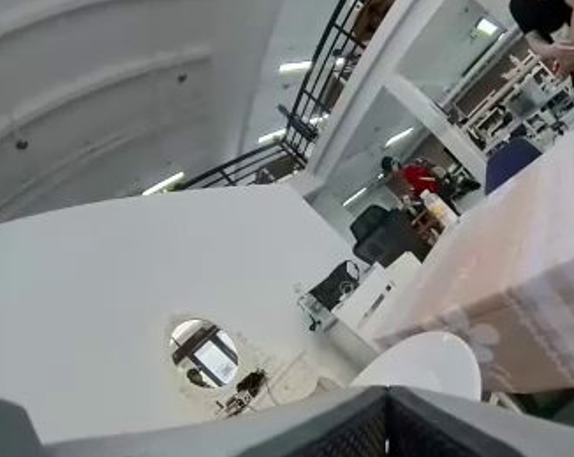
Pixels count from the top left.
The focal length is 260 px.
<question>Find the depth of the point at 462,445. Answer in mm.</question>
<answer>46 mm.</answer>
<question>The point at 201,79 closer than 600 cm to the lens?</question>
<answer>Yes.</answer>
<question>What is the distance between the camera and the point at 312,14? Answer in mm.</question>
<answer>3697 mm.</answer>
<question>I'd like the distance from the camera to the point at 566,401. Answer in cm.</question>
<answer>45.6 cm.</answer>
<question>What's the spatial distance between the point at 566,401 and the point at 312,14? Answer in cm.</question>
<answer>515.9 cm.</answer>
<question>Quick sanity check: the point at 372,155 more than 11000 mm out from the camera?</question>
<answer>No.</answer>
